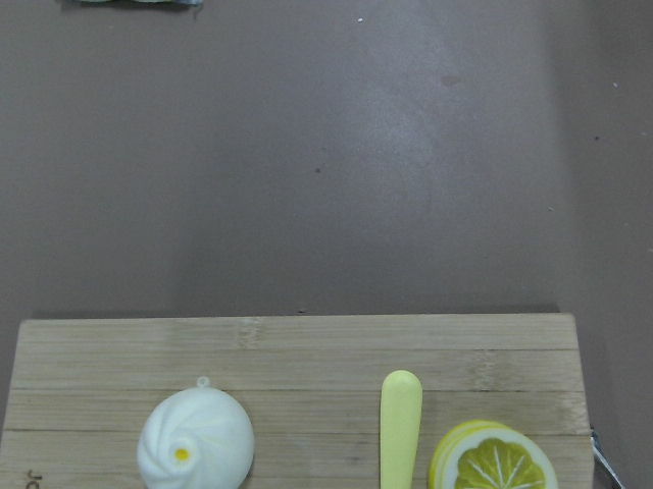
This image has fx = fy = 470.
Operator: Is the spot at pixel <352, 88> more than 400 millimeters from where the picture was taken? (Y/N)
Robot: N
Operator: is the camera less than 600 millimeters away from the spot at pixel <632, 425>
(Y/N)
Robot: Y
Operator: How far back from the lens is the spot at pixel <365, 381>?
Robot: ~265 millimeters
Operator: Report the depth value at the spot at pixel <509, 234>.
Robot: ~298 millimeters
Operator: What's the camera depth reading for the spot at pixel <121, 257>?
Robot: ~313 millimeters
